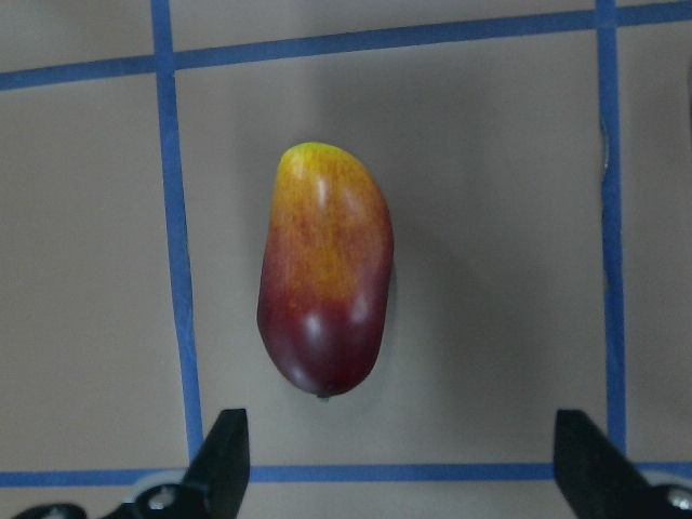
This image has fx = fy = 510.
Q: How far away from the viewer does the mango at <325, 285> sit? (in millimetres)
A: 243 millimetres
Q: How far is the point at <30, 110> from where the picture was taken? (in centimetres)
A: 28.7 centimetres
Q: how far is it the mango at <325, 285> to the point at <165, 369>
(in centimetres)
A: 12.5 centimetres
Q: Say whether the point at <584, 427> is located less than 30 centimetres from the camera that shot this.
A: yes
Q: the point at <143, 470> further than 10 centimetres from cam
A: yes
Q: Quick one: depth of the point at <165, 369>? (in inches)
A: 11.8 inches
